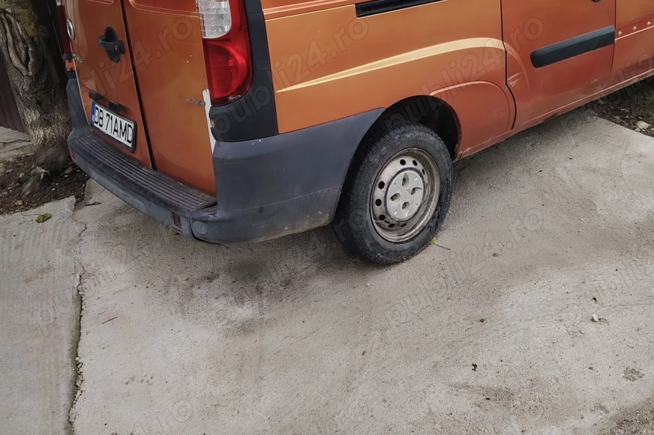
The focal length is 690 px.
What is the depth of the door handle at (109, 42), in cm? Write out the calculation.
Edge pixels: (100, 35), (119, 60)
True size ≈ 12.7 cm
Apparent size = √((119 − 100)² + (60 − 35)²) = 31 px
Depth = focal length × true size ÷ apparent size = 690 × 12.7 ÷ 31 = 282.7 cm
